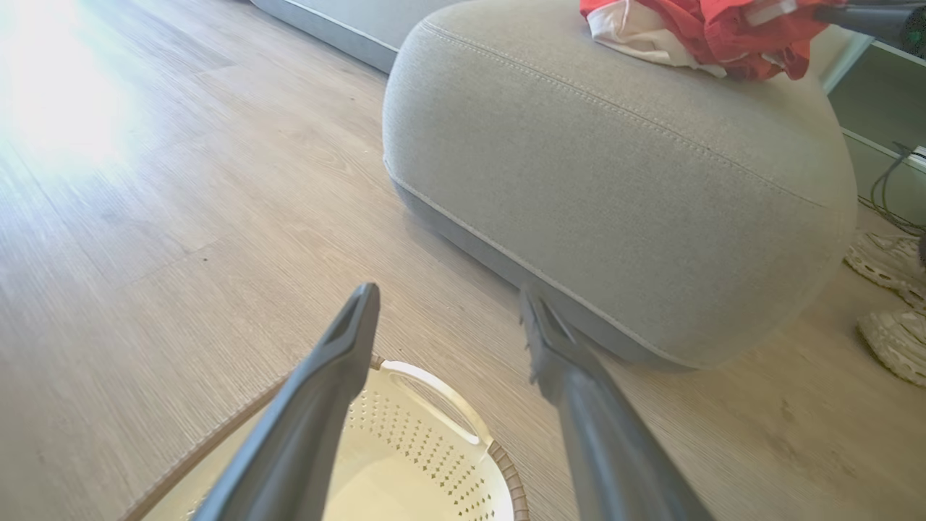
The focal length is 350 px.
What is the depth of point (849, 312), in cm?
73.7
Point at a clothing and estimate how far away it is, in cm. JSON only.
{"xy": [715, 32], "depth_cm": 33.9}
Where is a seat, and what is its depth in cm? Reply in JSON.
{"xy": [615, 195], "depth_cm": 37.3}
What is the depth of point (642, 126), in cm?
34.9
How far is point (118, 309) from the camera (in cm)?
46.6
